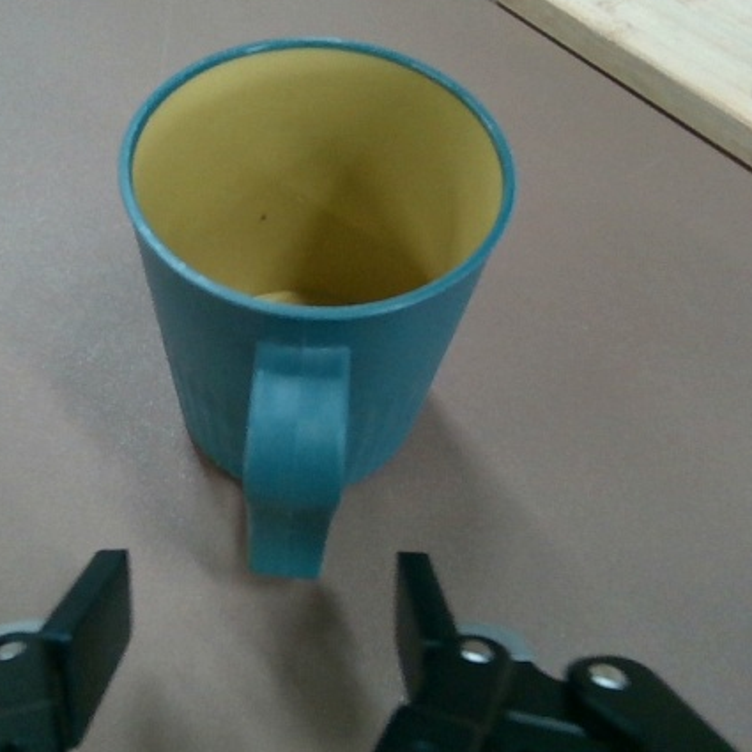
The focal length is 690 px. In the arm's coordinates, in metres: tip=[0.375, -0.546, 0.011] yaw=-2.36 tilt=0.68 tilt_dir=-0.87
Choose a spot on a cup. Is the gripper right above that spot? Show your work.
Cup: at (317, 186)
Going straight down, the gripper lands at: (261, 628)
Offset right in the picture ≈ 0.014 m
Offset up in the picture ≈ 0.112 m
Picture right, in the arm's axes = (cos(yaw), sin(yaw)) = (cos(-2.36), sin(-2.36)) = (-0.710, -0.704)
Picture up, in the arm's axes = (-sin(yaw), cos(yaw)) = (0.704, -0.710)
Move = offset right * picture right + offset up * picture up = 0.014 * (-0.710, -0.704) + 0.112 * (0.704, -0.710) = (0.069, -0.089) m
Target = tip + move = (0.375, -0.546) + (0.069, -0.089) = (0.444, -0.635) m
Length of the move = sqrt(0.069^2 + (-0.089)^2) = 0.113 m
Lined up (within 0.02 m)? 0.113 >= 0.02, so no
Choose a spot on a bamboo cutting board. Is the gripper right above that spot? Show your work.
Bamboo cutting board: at (690, 22)
Going straight down, the gripper lands at: (261, 628)
Offset right in the picture ≈ 0.198 m
Offset up in the picture ≈ 0.268 m
Picture right, in the arm's axes = (cos(yaw), sin(yaw)) = (cos(-2.36), sin(-2.36)) = (-0.710, -0.704)
Picture up, in the arm's axes = (-sin(yaw), cos(yaw)) = (0.704, -0.710)
Move = offset right * picture right + offset up * picture up = 0.198 * (-0.710, -0.704) + 0.268 * (0.704, -0.710) = (0.048, -0.330) m
Target = tip + move = (0.375, -0.546) + (0.048, -0.330) = (0.423, -0.876) m
Length of the move = sqrt(0.048^2 + (-0.330)^2) = 0.333 m
Lined up (within 0.02 m)? 0.333 >= 0.02, so no
